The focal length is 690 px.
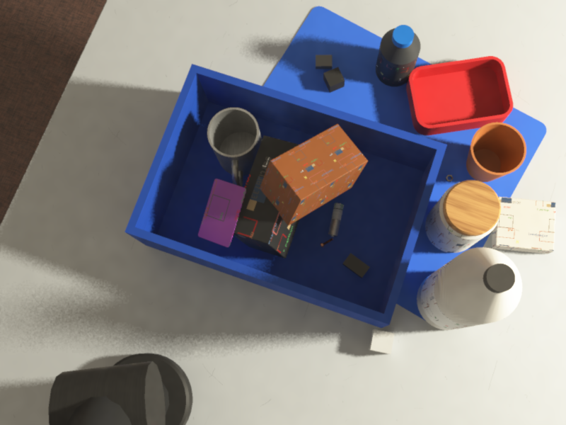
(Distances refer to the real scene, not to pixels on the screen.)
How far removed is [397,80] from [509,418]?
1.733ft

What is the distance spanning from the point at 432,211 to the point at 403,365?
23.1 centimetres

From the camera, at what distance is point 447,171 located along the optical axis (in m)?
1.07

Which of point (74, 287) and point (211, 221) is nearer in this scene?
point (211, 221)

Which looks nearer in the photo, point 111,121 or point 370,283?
point 370,283

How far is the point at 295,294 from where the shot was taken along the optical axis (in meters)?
0.96

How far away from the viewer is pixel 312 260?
1046 millimetres

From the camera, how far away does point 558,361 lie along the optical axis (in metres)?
1.00

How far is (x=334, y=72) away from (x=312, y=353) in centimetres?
43.3

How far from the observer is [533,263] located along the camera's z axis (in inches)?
40.70

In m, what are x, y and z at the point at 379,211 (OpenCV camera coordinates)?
(0.148, -0.002, 1.056)

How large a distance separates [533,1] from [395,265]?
49.7cm

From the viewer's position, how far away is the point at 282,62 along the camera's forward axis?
111.6cm

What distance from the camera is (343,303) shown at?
915mm

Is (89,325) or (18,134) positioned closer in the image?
(89,325)

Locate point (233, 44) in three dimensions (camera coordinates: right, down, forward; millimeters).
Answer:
(-80, -274, 1128)

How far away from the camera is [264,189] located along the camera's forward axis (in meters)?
0.95

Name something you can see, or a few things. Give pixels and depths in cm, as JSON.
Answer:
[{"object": "block", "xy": [323, 61], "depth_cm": 110.2}]
